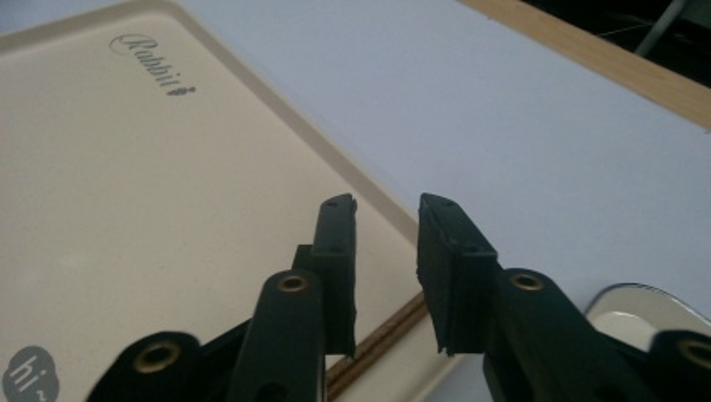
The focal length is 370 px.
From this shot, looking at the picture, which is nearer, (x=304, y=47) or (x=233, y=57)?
(x=233, y=57)

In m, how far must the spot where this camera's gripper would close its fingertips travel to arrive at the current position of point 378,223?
0.096

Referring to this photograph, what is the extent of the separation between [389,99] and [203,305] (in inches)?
7.44

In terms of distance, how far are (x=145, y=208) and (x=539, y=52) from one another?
332mm

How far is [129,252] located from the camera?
0.629 feet

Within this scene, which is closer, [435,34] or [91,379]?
[91,379]

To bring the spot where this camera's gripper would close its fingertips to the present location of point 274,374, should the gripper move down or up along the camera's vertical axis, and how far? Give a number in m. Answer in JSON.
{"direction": "down", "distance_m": 0.017}

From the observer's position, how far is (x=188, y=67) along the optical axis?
0.281 metres

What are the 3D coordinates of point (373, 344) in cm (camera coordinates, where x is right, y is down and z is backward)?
(0.8, 6.7, -16.9)

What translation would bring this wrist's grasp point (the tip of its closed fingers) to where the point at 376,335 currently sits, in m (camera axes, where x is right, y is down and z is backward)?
(0.001, 0.057, -0.059)

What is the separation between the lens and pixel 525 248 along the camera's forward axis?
20.7cm

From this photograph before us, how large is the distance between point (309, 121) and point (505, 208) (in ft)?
0.443

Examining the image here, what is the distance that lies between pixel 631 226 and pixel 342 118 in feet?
0.641

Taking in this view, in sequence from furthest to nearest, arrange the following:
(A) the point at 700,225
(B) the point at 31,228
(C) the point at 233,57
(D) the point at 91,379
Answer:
(C) the point at 233,57 > (A) the point at 700,225 > (B) the point at 31,228 > (D) the point at 91,379

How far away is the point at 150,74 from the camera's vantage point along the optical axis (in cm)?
27.4

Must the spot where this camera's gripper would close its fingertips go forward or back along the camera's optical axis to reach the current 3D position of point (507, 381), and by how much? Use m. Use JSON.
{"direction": "back", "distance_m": 0.047}

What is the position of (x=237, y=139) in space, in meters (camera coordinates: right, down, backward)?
(-0.077, -0.040, -0.240)

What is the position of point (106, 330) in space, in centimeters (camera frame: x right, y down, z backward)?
(-11.6, 6.1, -16.9)

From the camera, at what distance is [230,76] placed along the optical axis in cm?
27.6

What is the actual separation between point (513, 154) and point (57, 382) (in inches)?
10.88

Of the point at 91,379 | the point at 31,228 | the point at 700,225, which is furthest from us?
the point at 700,225

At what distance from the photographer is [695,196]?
234mm

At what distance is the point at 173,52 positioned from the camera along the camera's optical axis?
291 mm

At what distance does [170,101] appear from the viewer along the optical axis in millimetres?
258

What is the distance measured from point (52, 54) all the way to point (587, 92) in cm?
42.5

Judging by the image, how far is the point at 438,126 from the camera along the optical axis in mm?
260

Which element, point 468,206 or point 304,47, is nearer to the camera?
point 468,206
